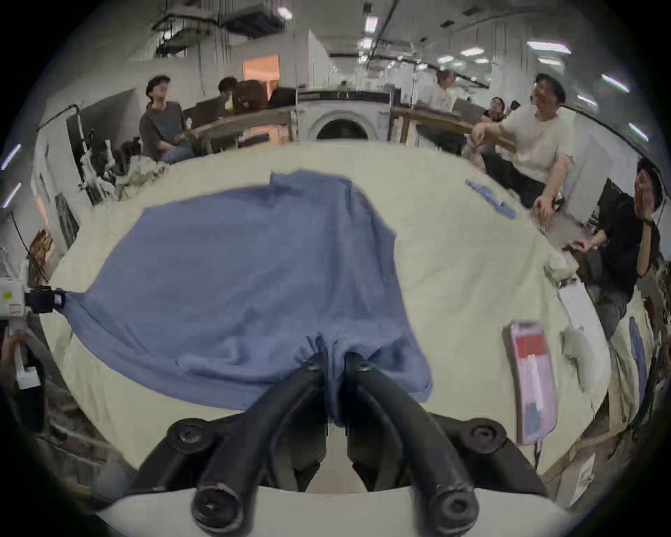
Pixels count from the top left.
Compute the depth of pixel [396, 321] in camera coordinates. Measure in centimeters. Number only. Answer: 20.3
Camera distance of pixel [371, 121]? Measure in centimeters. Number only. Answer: 100.3
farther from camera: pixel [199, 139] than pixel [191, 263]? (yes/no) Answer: yes
